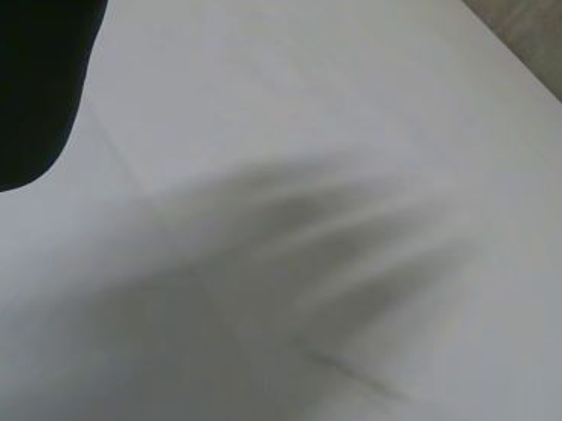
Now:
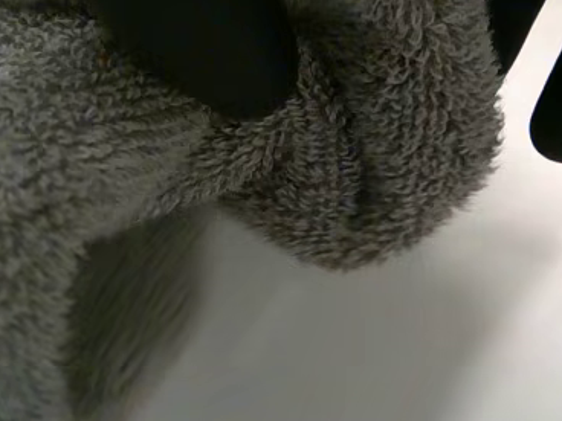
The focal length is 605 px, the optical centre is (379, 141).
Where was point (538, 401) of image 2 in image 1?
out of view
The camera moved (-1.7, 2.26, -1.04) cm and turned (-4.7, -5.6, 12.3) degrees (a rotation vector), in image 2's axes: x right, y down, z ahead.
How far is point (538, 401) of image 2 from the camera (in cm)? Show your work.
Match in image 1: out of view, so can't triangulate
Depth by eye ≈ 19.5 cm
